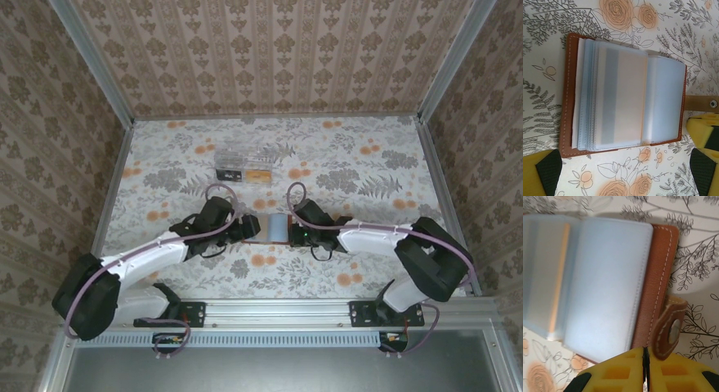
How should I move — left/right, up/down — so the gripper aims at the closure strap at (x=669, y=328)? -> right 1.3 centimetres; up 1.5 centimetres
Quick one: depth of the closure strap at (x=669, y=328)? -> approx. 9.1 centimetres
